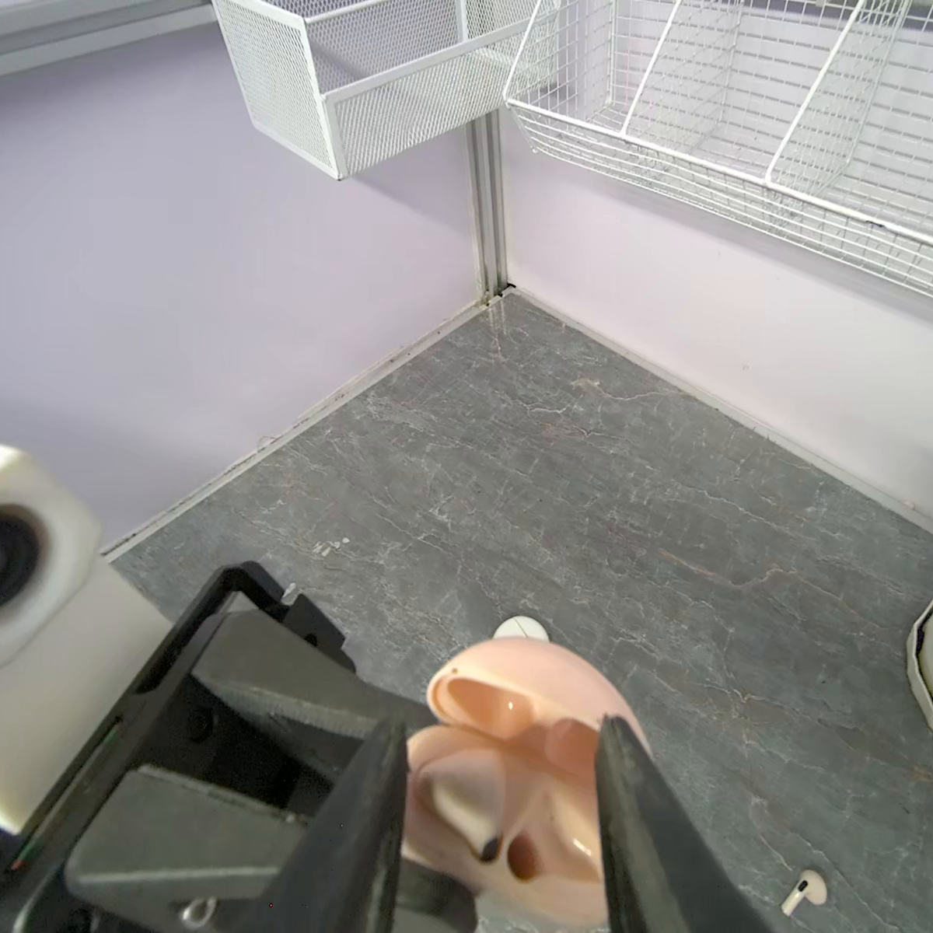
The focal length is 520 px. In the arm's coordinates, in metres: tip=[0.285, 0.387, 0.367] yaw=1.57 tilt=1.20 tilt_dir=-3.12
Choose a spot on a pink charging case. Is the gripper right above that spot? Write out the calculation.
Pink charging case: at (552, 860)
Where the gripper would land: (497, 759)
Error right in the image ≈ 0.010 m
Error up in the image ≈ -0.014 m
Image right, in the arm's axes = (cos(yaw), sin(yaw)) = (cos(1.57), sin(1.57)) = (0.001, 1.000)
Image up, in the arm's axes = (-sin(yaw), cos(yaw)) = (-1.000, 0.001)
Move = error right × image right + error up × image up = 0.010 × (0.001, 1.000) + (-0.014) × (-1.000, 0.001) = (0.014, 0.010) m
New position = tip + move = (0.285, 0.387) + (0.014, 0.010) = (0.299, 0.397) m
Distance to move = √(0.014² + 0.010²) = 0.017 m
Lined up (within 0.02 m)? 0.017 < 0.02, so yes
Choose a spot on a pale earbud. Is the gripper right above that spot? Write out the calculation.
Pale earbud: at (461, 795)
Where the gripper would land: (497, 759)
Error right in the image ≈ -0.006 m
Error up in the image ≈ -0.006 m
Image right, in the arm's axes = (cos(yaw), sin(yaw)) = (cos(1.57), sin(1.57)) = (0.001, 1.000)
Image up, in the arm's axes = (-sin(yaw), cos(yaw)) = (-1.000, 0.001)
Move = error right × image right + error up × image up = -0.006 × (0.001, 1.000) + (-0.006) × (-1.000, 0.001) = (0.006, -0.006) m
New position = tip + move = (0.285, 0.387) + (0.006, -0.006) = (0.291, 0.381) m
Distance to move = √(0.006² + (-0.006)²) = 0.008 m
Lined up (within 0.02 m)? 0.008 < 0.02, so yes
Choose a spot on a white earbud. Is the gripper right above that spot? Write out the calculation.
White earbud: at (803, 889)
Where the gripper would land: (497, 759)
Error right in the image ≈ 0.177 m
Error up in the image ≈ 0.001 m
Image right, in the arm's axes = (cos(yaw), sin(yaw)) = (cos(1.57), sin(1.57)) = (0.001, 1.000)
Image up, in the arm's axes = (-sin(yaw), cos(yaw)) = (-1.000, 0.001)
Move = error right × image right + error up × image up = 0.177 × (0.001, 1.000) + 0.001 × (-1.000, 0.001) = (-0.001, 0.177) m
New position = tip + move = (0.285, 0.387) + (-0.001, 0.177) = (0.284, 0.564) m
Distance to move = √((-0.001)² + 0.177²) = 0.177 m
Lined up (within 0.02 m)? 0.177 ≥ 0.02, so no
